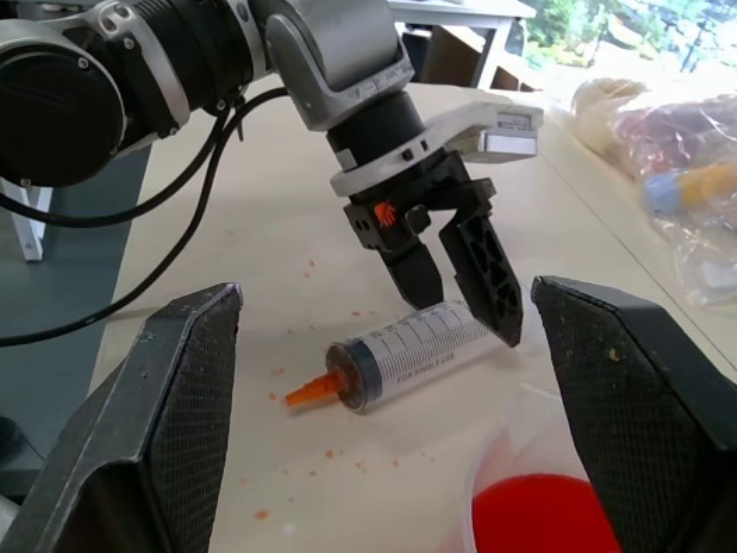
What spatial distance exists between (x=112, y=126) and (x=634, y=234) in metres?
0.415

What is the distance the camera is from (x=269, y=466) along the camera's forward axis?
0.821 ft

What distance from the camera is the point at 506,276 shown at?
282mm

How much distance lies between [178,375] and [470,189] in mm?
214

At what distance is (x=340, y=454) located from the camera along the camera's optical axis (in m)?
0.260

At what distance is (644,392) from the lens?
71 mm

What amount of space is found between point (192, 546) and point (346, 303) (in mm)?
269

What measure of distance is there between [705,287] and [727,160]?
15.5cm

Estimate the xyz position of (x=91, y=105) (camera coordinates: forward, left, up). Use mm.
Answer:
(223, 116, 71)

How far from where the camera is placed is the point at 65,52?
8.32 inches

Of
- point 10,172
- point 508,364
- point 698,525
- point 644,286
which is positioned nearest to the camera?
point 698,525

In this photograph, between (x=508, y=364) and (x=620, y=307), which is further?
(x=508, y=364)

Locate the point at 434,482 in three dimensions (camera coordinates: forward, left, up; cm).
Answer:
(25.5, -3.0, -9.4)

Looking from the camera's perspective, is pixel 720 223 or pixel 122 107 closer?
pixel 122 107

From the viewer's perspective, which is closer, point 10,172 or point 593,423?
point 593,423

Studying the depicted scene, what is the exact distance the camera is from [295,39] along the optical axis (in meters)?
0.230

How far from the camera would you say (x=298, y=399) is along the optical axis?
0.278m

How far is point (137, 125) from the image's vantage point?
0.252m

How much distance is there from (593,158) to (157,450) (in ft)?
2.003

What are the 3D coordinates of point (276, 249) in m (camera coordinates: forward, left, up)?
(0.373, 0.063, 0.018)

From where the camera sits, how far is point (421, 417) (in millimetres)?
280

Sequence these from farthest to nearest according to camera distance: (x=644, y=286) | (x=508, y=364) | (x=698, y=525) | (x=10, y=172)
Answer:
(x=644, y=286) → (x=508, y=364) → (x=10, y=172) → (x=698, y=525)

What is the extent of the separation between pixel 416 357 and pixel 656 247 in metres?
0.280
